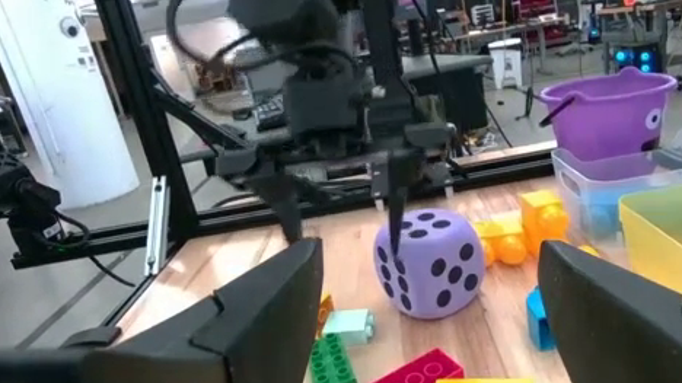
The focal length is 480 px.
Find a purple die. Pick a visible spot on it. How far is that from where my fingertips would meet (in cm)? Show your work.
Where the fingertips would meet: at (435, 257), depth ≈ 10.9 cm
Purple die: at (429, 262), depth ≈ 41.0 cm
Forward = object depth − fingertip depth = 41.0 − 10.9 = 30.1 cm
Right of the fingertips ≈ 2.4 cm
Down from the fingertips ≈ 5.6 cm
Total distance = √(forward² + right² + down²) = √(30.1² + 2.4² + 5.6²) = 30.7 cm
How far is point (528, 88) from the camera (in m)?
4.425
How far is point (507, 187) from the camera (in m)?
0.717
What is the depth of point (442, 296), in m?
0.422
